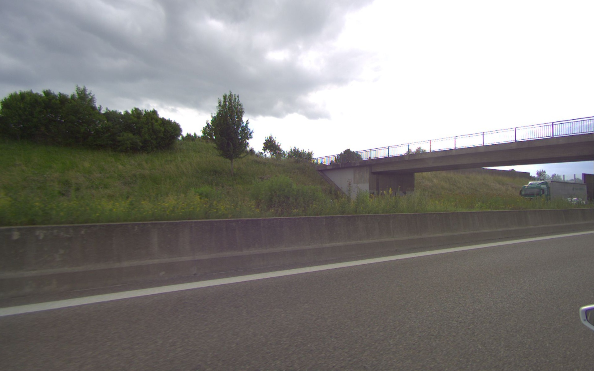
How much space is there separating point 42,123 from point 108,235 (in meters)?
37.1

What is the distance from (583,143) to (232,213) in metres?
29.7

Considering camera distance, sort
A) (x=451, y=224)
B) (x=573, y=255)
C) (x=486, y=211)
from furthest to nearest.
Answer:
1. (x=486, y=211)
2. (x=451, y=224)
3. (x=573, y=255)

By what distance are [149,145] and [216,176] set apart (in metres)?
9.78

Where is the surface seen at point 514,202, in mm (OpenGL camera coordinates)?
(8896, -563, -12592)

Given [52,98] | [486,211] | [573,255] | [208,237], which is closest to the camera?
[208,237]

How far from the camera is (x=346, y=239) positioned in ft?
23.4

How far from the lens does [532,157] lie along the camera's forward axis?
28.1 metres

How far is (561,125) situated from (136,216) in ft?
101

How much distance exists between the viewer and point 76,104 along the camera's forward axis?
109ft

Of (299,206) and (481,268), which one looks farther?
(299,206)

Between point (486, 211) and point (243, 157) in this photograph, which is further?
point (243, 157)

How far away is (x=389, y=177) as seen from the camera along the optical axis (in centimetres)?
4074

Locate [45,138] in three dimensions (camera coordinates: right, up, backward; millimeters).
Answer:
(-27126, 5016, -32513)

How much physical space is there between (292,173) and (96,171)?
21810mm

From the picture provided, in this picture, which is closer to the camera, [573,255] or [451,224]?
[573,255]

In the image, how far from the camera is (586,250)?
7839mm

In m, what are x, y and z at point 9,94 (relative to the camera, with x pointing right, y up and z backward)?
(-29.79, 9.23, -31.33)

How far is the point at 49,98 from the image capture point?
32.5 m

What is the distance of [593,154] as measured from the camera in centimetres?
2671

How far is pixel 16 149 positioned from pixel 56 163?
4168 millimetres

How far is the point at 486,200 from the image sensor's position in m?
12.3

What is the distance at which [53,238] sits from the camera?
4409 millimetres
